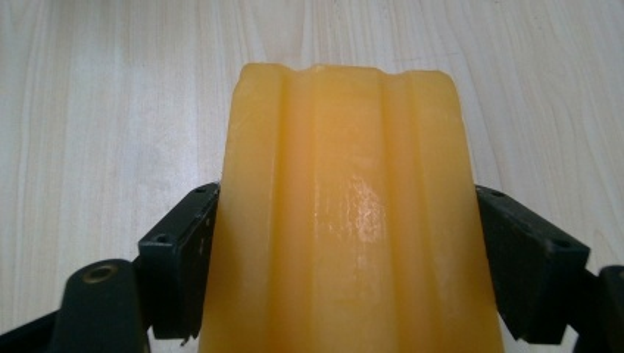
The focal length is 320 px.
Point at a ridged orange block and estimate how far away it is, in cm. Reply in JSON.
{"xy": [349, 272], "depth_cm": 7.4}
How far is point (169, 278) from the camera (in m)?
0.06
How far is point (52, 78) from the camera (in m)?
0.21
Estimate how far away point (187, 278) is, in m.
0.07
